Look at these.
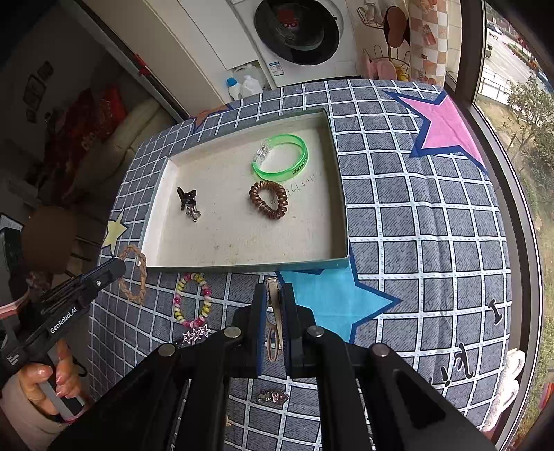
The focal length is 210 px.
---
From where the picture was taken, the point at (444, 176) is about 0.19 m away.
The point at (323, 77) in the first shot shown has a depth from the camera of 1.05 m.
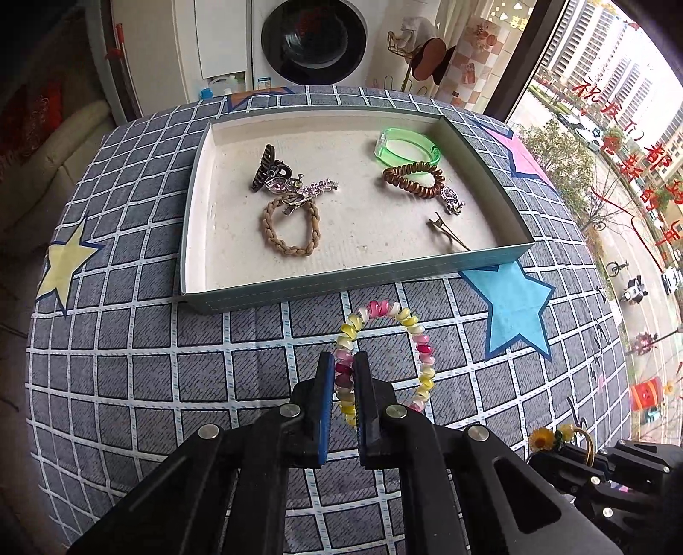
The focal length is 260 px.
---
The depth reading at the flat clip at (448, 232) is 0.21 m.
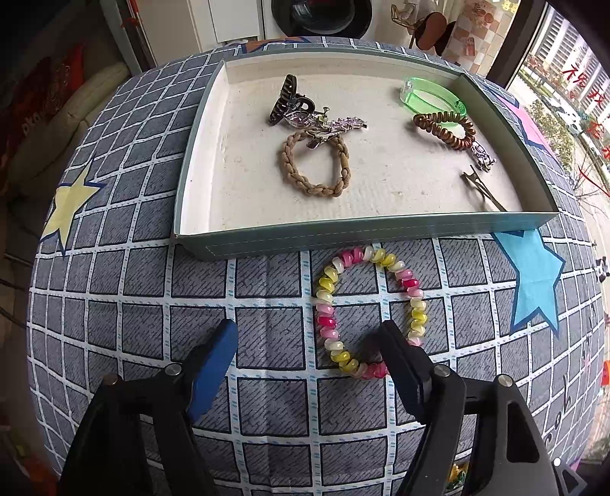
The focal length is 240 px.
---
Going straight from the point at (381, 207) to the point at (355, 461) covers 0.15 m.
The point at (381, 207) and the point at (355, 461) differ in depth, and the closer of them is the point at (355, 461).
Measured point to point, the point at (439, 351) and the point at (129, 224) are 0.23 m apart.
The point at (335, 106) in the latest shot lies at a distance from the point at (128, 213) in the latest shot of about 0.20 m.
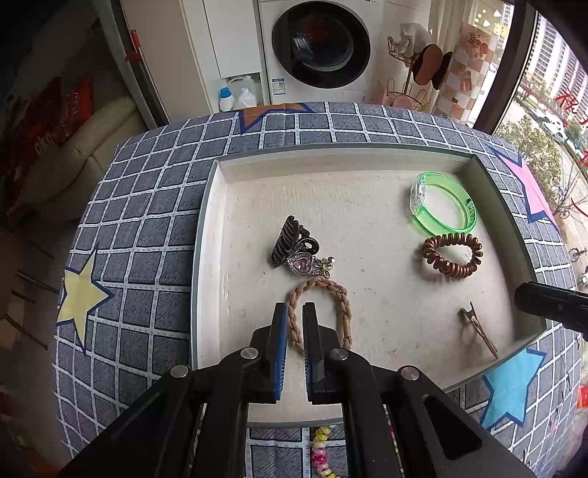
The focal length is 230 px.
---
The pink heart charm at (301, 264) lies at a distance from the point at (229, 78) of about 1.34 m.
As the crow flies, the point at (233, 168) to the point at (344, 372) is 0.19 m.
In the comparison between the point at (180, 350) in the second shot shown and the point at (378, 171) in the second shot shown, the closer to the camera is the point at (180, 350) in the second shot shown.
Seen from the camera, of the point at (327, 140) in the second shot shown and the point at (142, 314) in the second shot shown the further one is the point at (327, 140) in the second shot shown.
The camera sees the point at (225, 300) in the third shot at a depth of 0.12 m.
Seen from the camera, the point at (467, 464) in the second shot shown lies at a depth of 0.06 m.
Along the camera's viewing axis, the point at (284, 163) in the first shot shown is 0.27 m out.
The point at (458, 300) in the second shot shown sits 0.19 m from the camera.
